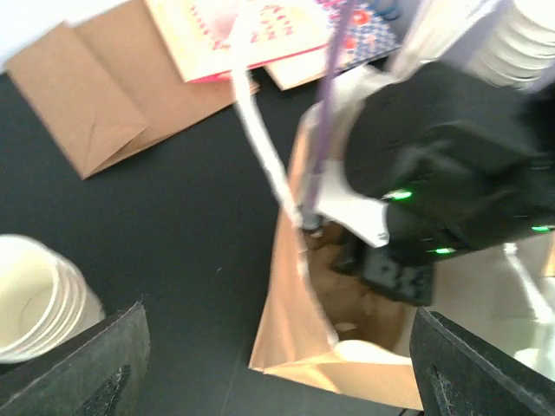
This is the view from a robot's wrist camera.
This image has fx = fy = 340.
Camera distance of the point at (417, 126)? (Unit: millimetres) 143 mm.
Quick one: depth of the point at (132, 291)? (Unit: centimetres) 41.1 cm.
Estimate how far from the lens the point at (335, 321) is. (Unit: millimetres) 362 mm.
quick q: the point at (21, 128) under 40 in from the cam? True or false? True.
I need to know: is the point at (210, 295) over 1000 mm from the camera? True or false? False.
